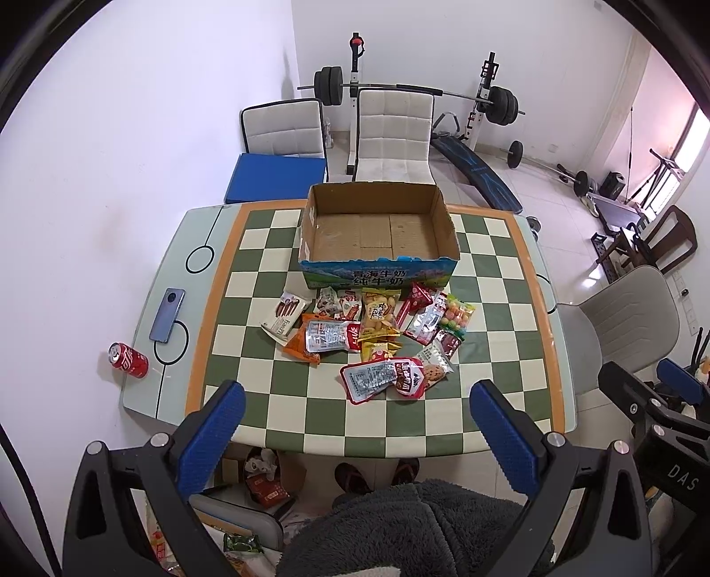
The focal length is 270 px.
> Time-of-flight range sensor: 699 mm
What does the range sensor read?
699 mm
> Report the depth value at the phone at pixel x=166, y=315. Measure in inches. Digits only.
23.7
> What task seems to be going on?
Probably packing snacks into a box
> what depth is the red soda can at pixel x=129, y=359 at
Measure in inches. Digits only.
18.1
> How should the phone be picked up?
Gently, by its edges
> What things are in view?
Snack packets, cardboard box, phone, soda can, chairs, barbell
